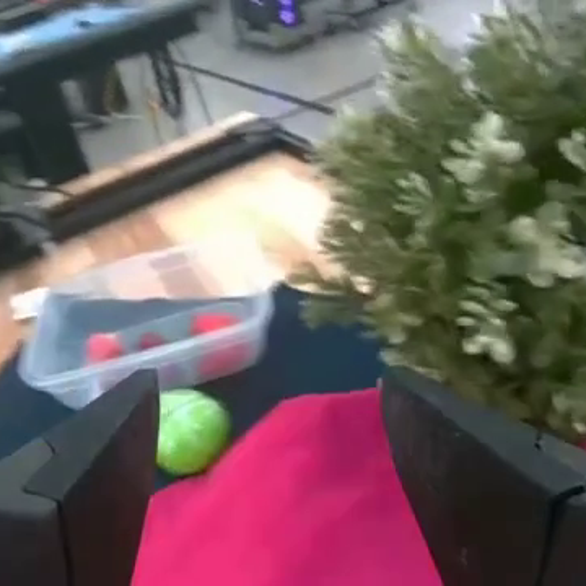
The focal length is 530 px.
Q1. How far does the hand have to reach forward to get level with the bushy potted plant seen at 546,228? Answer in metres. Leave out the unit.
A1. 0.045

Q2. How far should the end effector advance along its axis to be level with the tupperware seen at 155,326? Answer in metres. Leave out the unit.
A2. 0.306

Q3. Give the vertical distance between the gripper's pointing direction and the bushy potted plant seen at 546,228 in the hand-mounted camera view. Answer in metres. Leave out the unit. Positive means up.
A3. 0.023

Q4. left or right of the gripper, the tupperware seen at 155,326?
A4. left

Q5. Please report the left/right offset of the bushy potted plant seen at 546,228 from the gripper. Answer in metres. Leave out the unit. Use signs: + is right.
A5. 0.077

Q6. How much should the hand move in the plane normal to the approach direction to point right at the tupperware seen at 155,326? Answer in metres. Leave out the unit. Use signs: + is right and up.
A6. (-0.067, -0.122)

